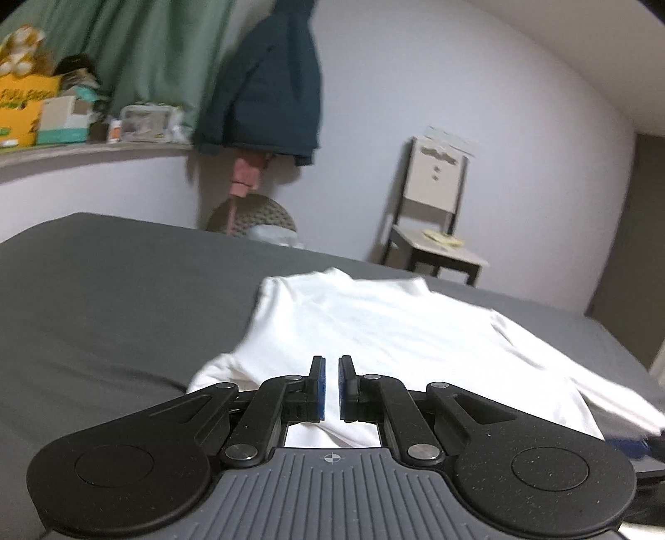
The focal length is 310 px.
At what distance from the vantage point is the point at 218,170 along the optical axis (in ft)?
4.435

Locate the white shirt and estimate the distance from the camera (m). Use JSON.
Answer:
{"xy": [374, 328], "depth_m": 0.359}

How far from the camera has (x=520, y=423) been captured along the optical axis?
6.4 cm

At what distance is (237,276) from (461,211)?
1.598 metres

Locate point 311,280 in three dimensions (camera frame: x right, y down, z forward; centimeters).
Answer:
(-2.6, -1.7, 44.1)

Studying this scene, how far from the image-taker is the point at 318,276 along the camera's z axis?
0.456 meters

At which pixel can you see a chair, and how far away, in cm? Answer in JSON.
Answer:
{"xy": [433, 185], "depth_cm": 155.7}

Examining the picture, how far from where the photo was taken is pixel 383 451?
0.062 meters

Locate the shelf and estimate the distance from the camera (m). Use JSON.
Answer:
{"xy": [95, 150], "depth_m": 0.528}

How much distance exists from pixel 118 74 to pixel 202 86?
0.403m

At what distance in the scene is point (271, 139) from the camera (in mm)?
1139

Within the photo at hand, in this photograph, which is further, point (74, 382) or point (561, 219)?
point (561, 219)

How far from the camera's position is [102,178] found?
61.8 cm

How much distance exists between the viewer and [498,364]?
13.62 inches

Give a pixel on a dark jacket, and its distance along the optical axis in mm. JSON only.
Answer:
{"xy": [270, 83], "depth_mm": 1020}

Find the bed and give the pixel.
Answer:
[104, 299]

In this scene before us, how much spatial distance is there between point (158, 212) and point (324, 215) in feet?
2.901

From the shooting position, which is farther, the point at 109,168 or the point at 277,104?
the point at 277,104

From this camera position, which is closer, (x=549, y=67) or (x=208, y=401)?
(x=208, y=401)

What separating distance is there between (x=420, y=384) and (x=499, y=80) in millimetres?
1986

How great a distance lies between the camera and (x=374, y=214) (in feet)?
5.462

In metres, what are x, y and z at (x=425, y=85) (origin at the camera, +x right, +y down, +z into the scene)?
(0.526, -1.133, 1.385)

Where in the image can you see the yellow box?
[23,110]
